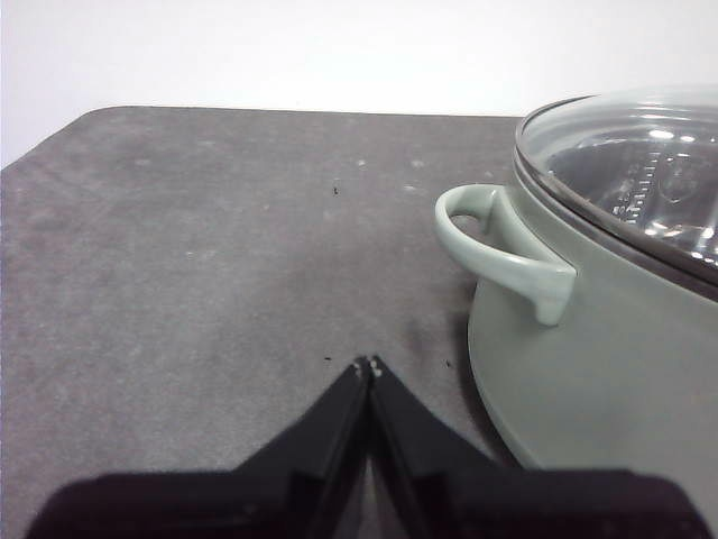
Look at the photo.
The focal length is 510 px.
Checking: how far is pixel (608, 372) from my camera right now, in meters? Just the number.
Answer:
0.191
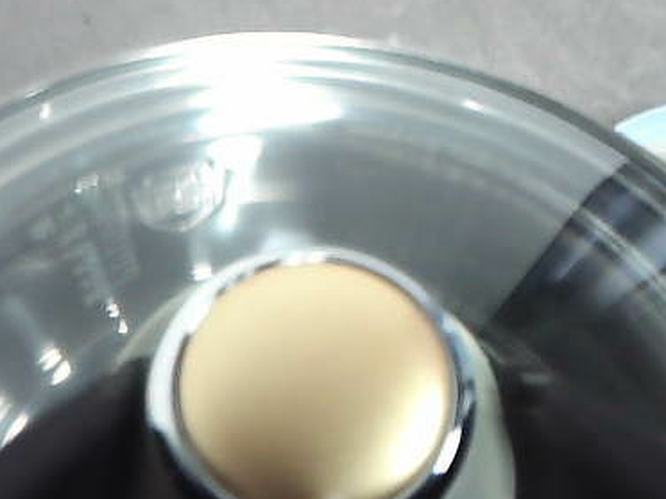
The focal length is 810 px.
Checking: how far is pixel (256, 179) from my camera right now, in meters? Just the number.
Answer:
0.227
